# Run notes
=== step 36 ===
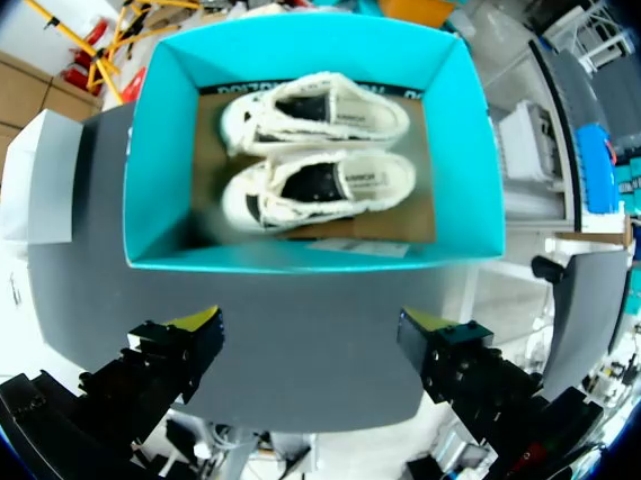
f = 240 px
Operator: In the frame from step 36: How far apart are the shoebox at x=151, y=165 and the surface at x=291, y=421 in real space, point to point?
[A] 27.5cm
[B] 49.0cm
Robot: [B] 49.0cm
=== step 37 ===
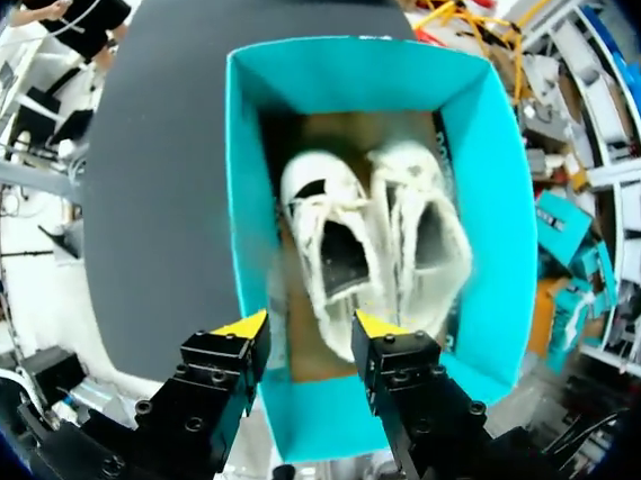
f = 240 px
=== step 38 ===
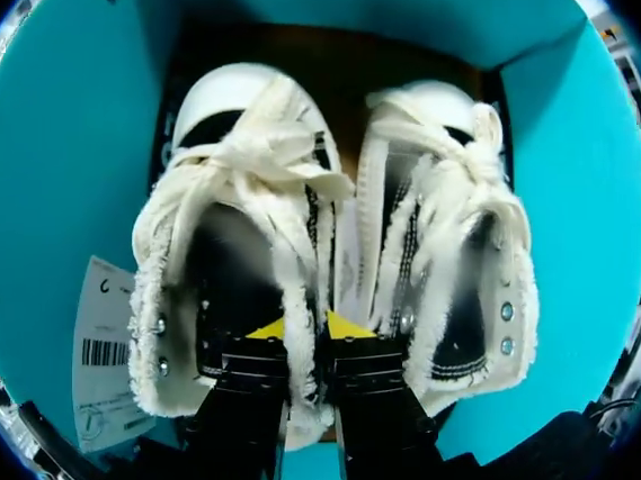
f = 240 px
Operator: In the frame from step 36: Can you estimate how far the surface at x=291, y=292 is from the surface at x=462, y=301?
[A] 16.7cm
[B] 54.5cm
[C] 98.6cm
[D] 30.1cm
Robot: [D] 30.1cm
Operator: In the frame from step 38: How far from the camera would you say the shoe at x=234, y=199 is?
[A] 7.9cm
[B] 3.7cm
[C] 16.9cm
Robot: [A] 7.9cm
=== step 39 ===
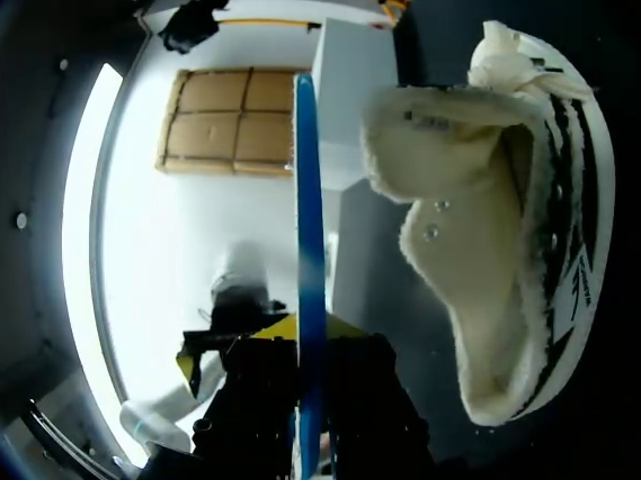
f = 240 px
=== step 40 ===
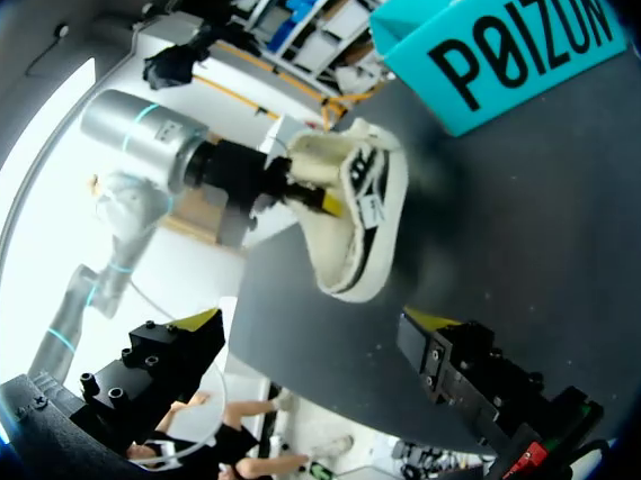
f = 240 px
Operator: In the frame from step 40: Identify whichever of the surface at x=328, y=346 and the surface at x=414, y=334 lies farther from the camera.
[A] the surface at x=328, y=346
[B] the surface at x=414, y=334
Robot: [A] the surface at x=328, y=346
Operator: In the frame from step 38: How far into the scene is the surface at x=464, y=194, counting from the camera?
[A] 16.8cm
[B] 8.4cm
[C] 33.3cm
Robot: [B] 8.4cm
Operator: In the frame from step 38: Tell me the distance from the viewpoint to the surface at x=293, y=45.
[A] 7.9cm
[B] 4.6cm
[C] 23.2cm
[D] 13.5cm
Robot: [D] 13.5cm
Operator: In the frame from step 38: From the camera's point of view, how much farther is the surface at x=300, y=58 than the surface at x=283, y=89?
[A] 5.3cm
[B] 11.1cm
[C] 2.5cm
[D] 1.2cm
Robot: [A] 5.3cm
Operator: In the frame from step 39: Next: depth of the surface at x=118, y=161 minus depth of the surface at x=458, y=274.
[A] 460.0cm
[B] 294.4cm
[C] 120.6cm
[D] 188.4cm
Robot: [C] 120.6cm
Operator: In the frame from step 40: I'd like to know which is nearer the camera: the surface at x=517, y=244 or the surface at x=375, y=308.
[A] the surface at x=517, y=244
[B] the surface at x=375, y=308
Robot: [A] the surface at x=517, y=244
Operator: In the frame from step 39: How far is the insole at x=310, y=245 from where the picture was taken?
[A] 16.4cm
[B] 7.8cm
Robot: [B] 7.8cm
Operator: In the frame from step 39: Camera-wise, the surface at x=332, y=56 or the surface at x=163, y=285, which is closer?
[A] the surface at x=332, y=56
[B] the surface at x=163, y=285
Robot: [A] the surface at x=332, y=56
